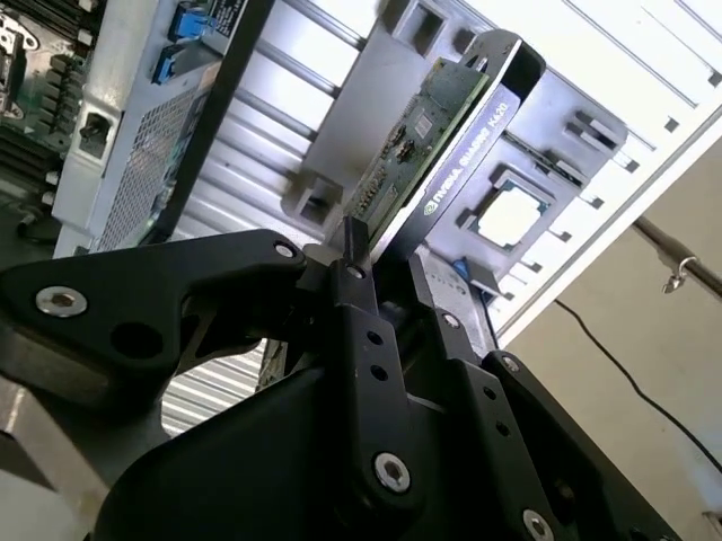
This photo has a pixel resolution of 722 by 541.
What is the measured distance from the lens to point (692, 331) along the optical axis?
156.6cm

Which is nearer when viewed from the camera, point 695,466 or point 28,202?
point 28,202

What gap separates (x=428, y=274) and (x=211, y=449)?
1.051ft

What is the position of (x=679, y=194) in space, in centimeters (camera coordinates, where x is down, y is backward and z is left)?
(-21.2, -124.6, -90.3)

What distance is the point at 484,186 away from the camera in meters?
0.379

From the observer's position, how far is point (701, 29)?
324mm

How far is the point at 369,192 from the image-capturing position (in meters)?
0.160

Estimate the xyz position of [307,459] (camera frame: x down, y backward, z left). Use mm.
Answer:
(29, -67, 8)

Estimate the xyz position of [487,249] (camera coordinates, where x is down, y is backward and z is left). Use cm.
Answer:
(-1.8, -41.1, -11.8)

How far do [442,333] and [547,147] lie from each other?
304 mm

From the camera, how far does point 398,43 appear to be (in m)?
0.324

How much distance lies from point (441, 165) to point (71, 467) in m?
0.108

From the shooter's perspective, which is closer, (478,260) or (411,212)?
(411,212)

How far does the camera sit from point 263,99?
1.148 ft

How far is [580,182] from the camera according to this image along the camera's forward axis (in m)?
0.358

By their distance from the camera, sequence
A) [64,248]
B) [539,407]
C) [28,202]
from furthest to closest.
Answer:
[28,202] → [64,248] → [539,407]

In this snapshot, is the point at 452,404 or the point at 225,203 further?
the point at 225,203

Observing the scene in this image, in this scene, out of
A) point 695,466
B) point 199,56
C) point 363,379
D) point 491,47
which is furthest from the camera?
point 695,466

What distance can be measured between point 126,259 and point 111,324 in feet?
0.056

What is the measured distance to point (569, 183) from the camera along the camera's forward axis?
35.3cm

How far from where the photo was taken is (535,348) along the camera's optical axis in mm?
1588

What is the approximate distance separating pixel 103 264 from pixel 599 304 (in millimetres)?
1651

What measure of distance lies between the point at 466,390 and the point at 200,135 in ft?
1.052
